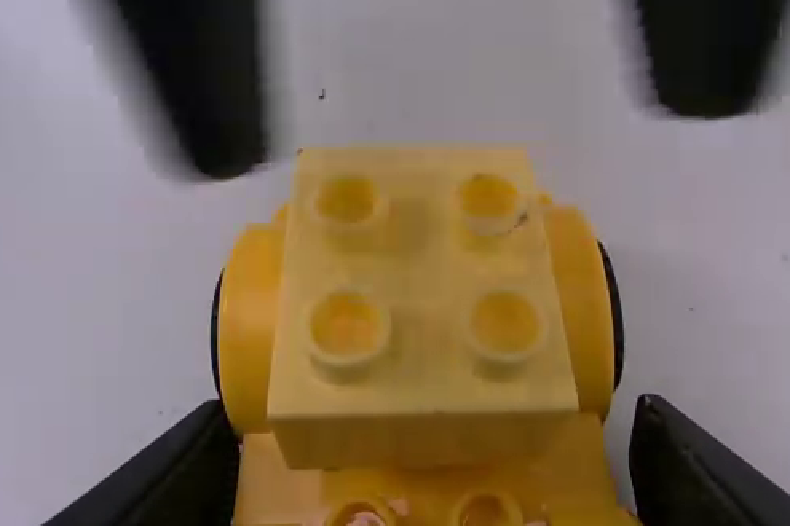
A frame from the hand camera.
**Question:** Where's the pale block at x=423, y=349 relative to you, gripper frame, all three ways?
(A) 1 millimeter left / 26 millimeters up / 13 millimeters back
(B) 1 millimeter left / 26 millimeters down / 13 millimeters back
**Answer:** (A) 1 millimeter left / 26 millimeters up / 13 millimeters back

